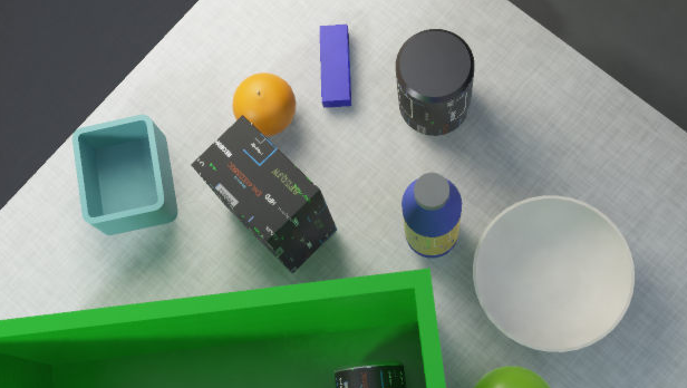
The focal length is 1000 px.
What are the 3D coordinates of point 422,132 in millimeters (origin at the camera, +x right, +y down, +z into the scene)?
(80, -63, 1026)

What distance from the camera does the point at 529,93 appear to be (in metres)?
1.037

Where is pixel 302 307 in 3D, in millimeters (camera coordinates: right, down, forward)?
(-33, 92, 811)

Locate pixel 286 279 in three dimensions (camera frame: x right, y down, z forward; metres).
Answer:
(-0.058, 0.086, 1.010)

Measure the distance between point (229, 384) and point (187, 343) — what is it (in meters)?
0.063

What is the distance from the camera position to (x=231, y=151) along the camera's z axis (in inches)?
34.49

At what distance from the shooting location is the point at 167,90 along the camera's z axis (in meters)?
1.072

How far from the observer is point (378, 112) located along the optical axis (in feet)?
3.431

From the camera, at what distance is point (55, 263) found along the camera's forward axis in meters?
1.035

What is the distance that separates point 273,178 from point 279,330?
0.515 feet

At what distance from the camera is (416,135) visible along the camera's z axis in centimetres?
103.6

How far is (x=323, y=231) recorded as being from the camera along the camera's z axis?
3.213 feet

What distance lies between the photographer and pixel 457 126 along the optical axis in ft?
3.366

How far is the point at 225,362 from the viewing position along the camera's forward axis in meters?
0.991
